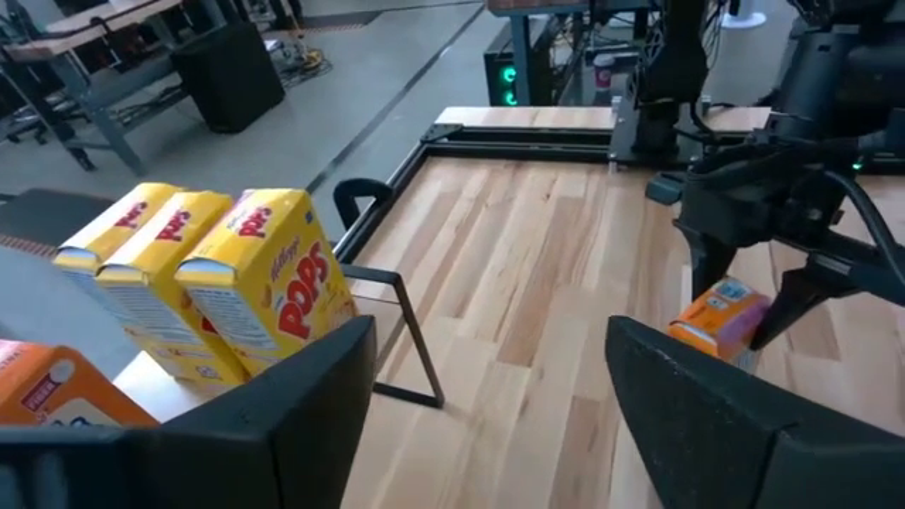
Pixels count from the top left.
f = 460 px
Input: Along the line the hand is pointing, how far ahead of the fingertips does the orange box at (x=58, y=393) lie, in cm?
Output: The fingertips would draw even with the orange box at (x=58, y=393) after a forward move of 7.1 cm.
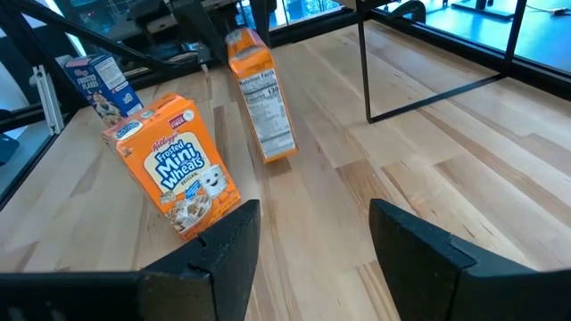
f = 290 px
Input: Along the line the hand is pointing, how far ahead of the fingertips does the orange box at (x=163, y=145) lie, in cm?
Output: The fingertips would draw even with the orange box at (x=163, y=145) after a forward move of 13.6 cm.
